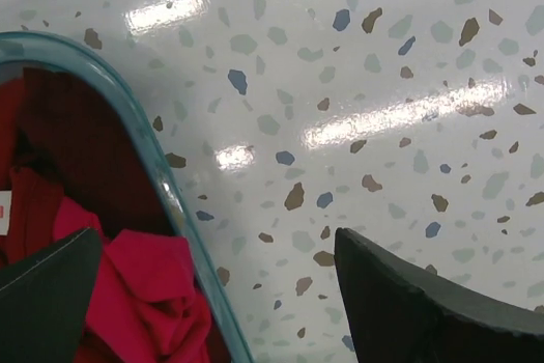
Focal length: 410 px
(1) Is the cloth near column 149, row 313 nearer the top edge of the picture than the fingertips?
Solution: no
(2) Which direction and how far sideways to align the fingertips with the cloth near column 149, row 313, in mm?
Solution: left by 44 mm
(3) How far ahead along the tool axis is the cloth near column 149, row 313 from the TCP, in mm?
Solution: 13 mm
